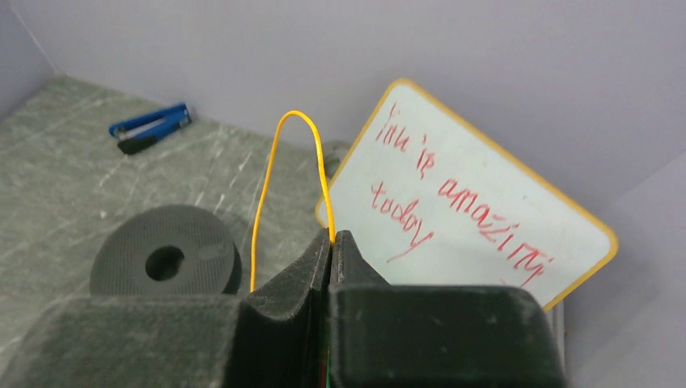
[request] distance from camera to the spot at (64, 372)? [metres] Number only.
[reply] 0.029
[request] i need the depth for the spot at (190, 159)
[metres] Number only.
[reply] 0.698
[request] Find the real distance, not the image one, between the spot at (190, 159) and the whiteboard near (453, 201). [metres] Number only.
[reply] 0.514
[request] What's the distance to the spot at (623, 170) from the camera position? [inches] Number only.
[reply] 21.3
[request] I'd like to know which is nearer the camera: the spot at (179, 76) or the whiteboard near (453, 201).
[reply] whiteboard near (453, 201)
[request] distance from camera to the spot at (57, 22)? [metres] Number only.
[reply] 0.684
